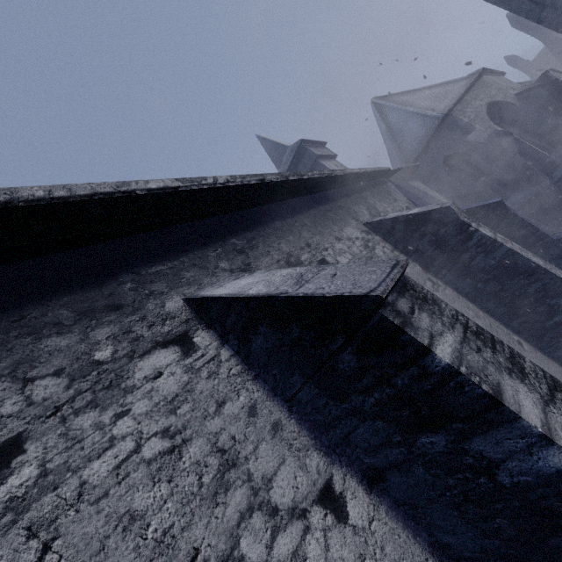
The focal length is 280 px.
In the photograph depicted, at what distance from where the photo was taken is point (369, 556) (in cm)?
172

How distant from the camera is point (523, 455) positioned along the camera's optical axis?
4.56 ft

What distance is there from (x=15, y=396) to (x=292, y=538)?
1.78m

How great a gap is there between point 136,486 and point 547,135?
18650 millimetres

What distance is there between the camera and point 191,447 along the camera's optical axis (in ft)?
5.73

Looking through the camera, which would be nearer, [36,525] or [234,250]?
[36,525]

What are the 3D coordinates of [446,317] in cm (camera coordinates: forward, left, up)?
(177, -104, -23)

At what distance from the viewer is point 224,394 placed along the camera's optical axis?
2066 millimetres

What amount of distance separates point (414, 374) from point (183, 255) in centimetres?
237

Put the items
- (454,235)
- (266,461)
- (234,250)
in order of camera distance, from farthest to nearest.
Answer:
1. (454,235)
2. (234,250)
3. (266,461)

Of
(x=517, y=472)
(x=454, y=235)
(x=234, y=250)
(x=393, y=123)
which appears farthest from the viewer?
(x=393, y=123)

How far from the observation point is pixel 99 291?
7.38ft

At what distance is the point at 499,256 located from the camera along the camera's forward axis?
4.69m

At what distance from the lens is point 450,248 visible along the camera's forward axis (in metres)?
5.02

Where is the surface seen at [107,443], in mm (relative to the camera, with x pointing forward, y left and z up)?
(1594, 984, -924)

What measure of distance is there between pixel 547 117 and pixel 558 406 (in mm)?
16986

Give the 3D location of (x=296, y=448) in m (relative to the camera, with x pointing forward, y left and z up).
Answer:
(2.00, -0.11, -1.19)

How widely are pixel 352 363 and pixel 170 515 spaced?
129 centimetres

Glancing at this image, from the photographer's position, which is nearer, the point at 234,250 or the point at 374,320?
the point at 374,320

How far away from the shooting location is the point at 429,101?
14383 mm

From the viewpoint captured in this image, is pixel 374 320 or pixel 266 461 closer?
pixel 374 320

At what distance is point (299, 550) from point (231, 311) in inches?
59.3

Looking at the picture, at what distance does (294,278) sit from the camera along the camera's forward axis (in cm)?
218
